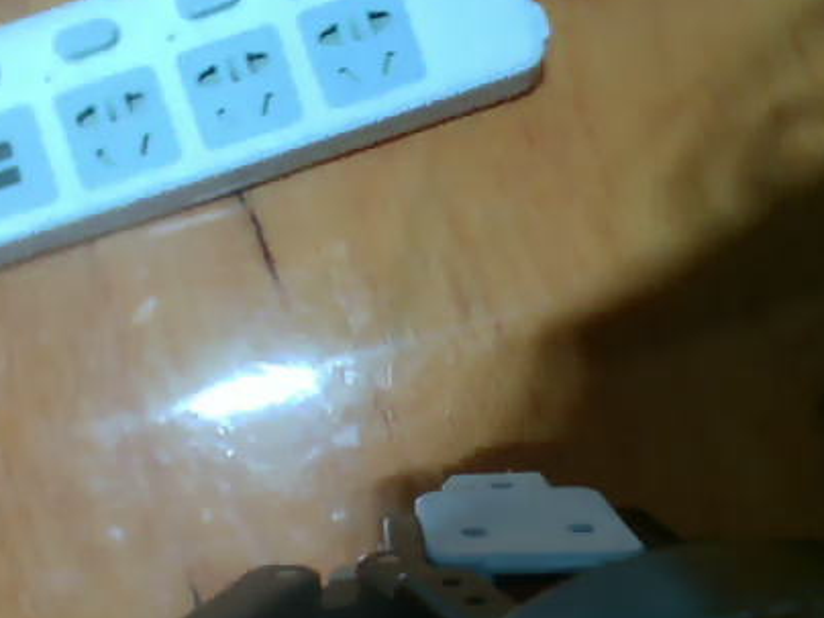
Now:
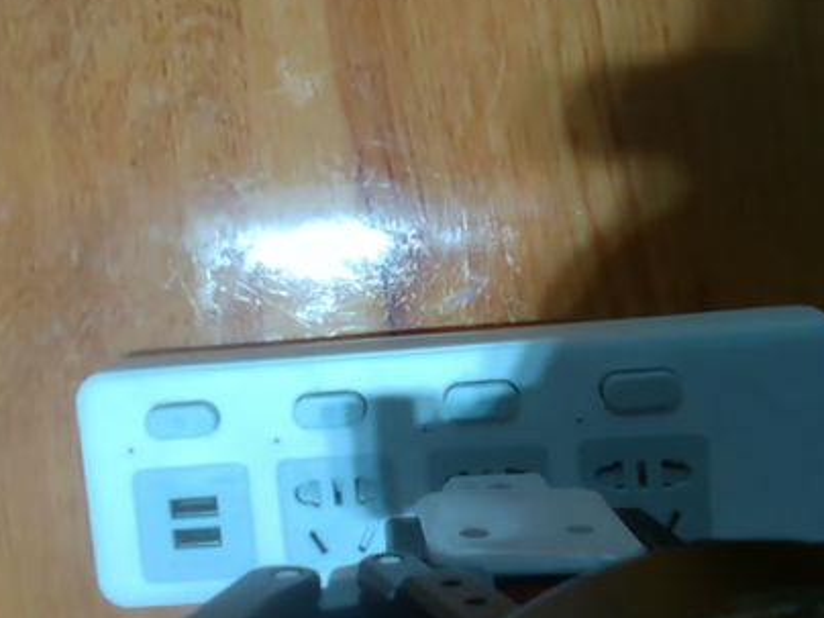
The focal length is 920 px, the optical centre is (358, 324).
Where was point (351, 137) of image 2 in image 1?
out of view
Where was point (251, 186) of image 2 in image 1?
out of view
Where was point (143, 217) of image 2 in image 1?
out of view
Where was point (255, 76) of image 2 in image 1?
out of view
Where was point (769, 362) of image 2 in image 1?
out of view
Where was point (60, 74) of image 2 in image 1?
out of view
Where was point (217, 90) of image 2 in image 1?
out of view
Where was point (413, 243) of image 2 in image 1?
out of view
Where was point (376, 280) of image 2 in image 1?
out of view
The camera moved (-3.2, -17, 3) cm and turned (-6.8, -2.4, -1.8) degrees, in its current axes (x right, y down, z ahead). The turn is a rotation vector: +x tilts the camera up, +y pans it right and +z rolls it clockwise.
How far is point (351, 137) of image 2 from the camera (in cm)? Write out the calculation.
Same point in image 1: out of view, so can't triangulate
Depth by eye ≈ 27.8 cm
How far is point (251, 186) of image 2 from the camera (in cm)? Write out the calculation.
Same point in image 1: out of view, so can't triangulate
Depth by eye ≈ 28.2 cm
